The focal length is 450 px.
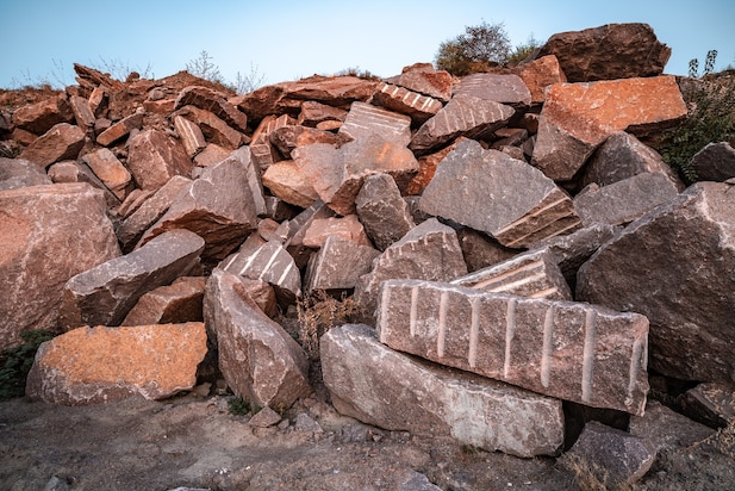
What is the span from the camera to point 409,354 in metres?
2.67

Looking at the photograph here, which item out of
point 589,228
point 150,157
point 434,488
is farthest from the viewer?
point 150,157

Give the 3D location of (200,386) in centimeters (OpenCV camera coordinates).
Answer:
(-121, 102, 328)

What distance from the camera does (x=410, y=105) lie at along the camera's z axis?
5.54m

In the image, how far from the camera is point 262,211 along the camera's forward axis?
16.3ft

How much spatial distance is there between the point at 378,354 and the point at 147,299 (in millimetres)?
2026

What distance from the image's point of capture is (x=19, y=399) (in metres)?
2.99

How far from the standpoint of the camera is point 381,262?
3.52 meters

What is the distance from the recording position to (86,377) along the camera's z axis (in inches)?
117

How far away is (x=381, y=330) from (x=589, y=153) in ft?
10.3

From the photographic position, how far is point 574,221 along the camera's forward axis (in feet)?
11.5

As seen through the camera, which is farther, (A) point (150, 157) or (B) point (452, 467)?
(A) point (150, 157)

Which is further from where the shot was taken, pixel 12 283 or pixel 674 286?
pixel 12 283

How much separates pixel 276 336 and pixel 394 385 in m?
0.86

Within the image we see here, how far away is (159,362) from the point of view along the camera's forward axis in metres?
3.07

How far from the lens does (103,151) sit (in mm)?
5997

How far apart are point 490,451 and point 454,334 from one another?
0.63 meters

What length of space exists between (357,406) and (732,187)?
2357mm

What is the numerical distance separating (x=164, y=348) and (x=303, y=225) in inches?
78.3

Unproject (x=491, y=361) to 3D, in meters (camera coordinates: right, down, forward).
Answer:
(0.65, 0.61, 2.40)

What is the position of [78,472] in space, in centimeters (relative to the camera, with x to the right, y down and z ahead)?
(-143, 112, 223)

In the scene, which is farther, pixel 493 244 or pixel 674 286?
pixel 493 244

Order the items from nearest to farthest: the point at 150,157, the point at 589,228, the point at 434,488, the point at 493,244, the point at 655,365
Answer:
1. the point at 434,488
2. the point at 655,365
3. the point at 589,228
4. the point at 493,244
5. the point at 150,157
